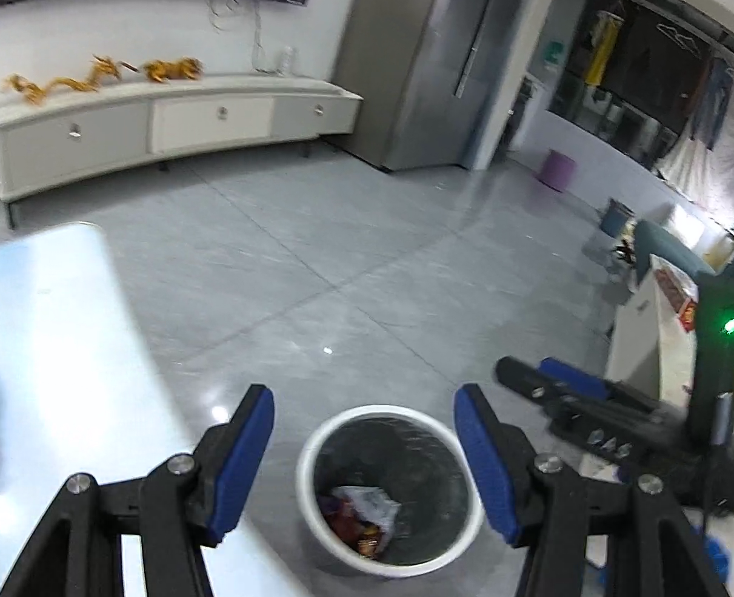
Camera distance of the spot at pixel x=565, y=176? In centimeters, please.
310 centimeters
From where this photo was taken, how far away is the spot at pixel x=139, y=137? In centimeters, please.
112 centimeters
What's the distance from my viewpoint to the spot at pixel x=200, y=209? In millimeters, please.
1249 millimeters
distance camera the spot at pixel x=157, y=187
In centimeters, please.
128 centimeters
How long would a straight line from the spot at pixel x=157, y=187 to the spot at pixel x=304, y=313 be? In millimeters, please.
878 millimeters
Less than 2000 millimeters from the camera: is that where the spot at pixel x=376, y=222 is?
Yes
